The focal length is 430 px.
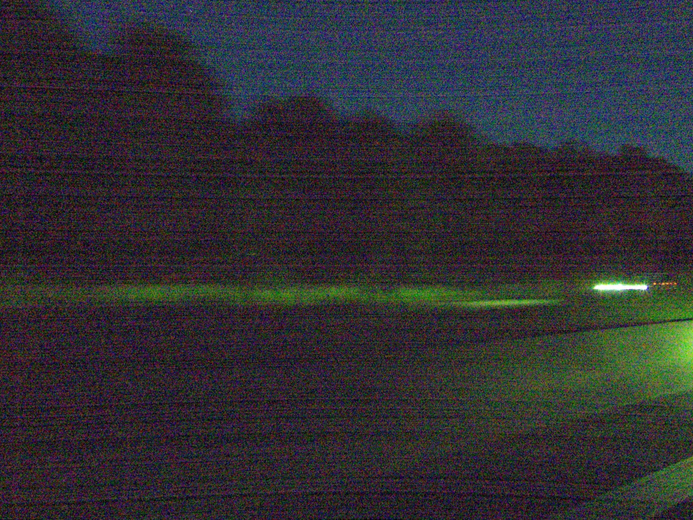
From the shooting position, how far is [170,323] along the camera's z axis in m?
2.90

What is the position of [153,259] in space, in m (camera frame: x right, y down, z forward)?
(-9.59, -0.03, 22.10)

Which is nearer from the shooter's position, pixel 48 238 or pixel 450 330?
pixel 450 330

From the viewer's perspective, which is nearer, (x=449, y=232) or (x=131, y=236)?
(x=131, y=236)

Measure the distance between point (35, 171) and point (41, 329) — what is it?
75.3 ft

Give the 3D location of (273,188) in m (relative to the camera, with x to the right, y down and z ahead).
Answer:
(-4.26, -4.07, 25.65)

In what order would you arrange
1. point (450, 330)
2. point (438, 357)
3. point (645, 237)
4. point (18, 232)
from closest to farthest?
point (438, 357), point (450, 330), point (18, 232), point (645, 237)

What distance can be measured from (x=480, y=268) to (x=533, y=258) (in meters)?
7.25

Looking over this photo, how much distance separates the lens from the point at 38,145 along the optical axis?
21792 millimetres

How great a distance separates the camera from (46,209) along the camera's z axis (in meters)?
23.9

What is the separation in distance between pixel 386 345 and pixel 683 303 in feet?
16.2

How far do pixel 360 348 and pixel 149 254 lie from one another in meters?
22.1

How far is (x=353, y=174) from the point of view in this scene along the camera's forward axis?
28.0 meters

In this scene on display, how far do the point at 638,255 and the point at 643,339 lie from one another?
46.7 metres

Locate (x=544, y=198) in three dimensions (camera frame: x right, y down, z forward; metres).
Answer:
(17.20, -5.11, 35.88)

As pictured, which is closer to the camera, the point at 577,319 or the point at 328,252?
the point at 577,319

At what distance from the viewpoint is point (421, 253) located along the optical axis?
92.3 feet

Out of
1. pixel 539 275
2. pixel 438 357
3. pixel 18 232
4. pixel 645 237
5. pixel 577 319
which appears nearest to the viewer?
pixel 438 357

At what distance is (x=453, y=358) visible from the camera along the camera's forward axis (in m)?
3.57

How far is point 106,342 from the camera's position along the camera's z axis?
2.67 m

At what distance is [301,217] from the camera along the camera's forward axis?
92.8ft

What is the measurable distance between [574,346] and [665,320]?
7.14ft

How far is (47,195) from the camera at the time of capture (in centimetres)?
2415
